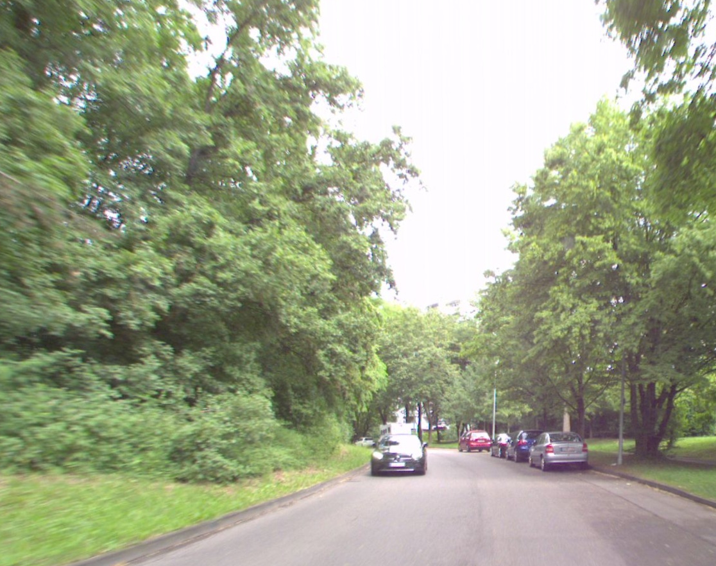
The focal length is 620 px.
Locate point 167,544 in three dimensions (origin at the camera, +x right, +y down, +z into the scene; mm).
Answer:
(-2438, 3410, 8692)

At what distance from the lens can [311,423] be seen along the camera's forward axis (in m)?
28.4

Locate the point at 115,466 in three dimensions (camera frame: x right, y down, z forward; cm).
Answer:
(-408, 326, 1212)

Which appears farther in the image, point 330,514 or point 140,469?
point 140,469

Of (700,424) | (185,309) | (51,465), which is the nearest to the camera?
(51,465)

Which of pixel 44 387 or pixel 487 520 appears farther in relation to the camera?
pixel 44 387

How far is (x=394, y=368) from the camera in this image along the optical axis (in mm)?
72459

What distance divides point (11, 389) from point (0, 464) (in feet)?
5.59

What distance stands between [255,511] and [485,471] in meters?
11.8

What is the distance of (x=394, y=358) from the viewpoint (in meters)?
70.0

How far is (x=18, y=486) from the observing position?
31.4ft

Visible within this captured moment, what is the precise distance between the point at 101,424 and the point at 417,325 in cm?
5979

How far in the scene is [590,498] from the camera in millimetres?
11842

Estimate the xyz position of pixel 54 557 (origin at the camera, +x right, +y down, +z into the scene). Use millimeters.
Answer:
(-3056, 2869, 7171)

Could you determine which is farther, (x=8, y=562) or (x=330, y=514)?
(x=330, y=514)

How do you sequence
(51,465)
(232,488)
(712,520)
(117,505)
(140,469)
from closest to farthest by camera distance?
(712,520), (117,505), (51,465), (140,469), (232,488)

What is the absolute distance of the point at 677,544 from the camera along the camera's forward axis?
21.8 feet

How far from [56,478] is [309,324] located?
31.3 feet

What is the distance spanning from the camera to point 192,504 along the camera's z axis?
10651mm

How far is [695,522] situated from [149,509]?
835 centimetres

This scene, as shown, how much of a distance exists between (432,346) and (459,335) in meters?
7.61

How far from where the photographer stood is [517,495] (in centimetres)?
1276

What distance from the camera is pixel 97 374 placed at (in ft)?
48.4
